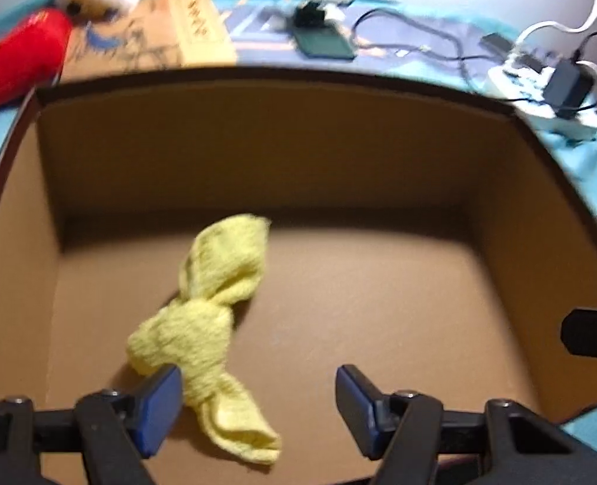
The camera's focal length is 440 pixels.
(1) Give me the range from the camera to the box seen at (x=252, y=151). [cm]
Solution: 27.3
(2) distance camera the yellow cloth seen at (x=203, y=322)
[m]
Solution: 0.211
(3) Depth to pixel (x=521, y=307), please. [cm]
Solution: 27.9
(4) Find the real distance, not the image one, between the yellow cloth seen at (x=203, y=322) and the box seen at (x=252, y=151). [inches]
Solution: 4.6
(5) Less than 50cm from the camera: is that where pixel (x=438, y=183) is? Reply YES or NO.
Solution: YES.
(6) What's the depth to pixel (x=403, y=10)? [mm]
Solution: 584
